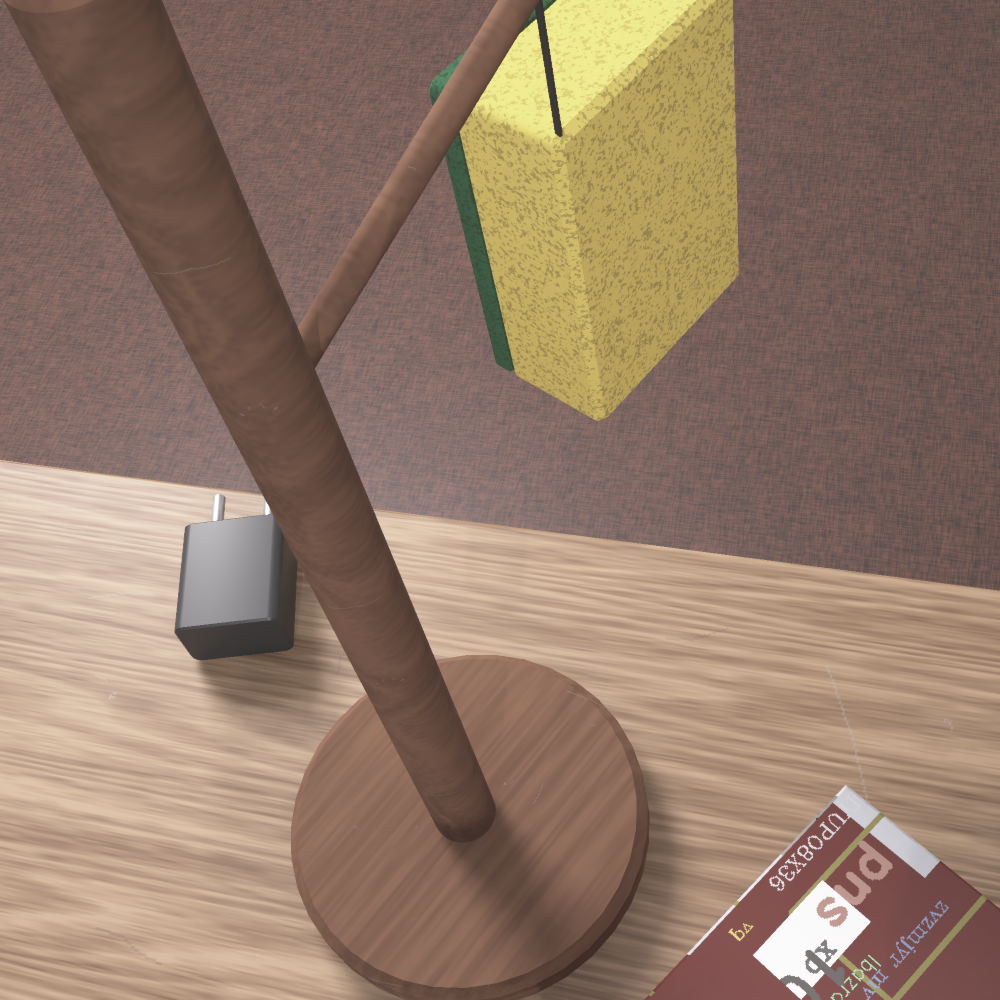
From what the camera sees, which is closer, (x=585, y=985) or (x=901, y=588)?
(x=585, y=985)

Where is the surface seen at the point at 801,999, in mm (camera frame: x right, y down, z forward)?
(69, 114, 322)

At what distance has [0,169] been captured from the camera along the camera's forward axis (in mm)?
1700

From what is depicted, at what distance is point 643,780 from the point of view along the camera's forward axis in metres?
0.422

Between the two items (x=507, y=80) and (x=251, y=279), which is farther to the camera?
(x=507, y=80)

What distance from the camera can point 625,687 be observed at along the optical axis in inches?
17.80

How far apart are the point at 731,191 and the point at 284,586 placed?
0.672 feet

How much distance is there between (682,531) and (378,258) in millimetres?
1030

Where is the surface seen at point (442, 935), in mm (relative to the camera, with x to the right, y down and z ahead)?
(-16, 124, 402)

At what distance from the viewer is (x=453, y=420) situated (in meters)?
1.378

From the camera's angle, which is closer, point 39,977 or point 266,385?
point 266,385

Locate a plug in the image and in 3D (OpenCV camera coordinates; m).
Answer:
(236, 587), at (-0.088, 0.029, 0.469)

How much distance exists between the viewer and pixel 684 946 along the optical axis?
1.325 ft

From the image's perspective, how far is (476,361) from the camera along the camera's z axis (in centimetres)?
141.6

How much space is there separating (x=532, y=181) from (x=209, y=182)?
0.366 feet

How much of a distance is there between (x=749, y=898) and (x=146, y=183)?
0.224 metres

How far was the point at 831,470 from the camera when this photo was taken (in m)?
1.279

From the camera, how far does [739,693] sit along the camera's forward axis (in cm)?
44.5
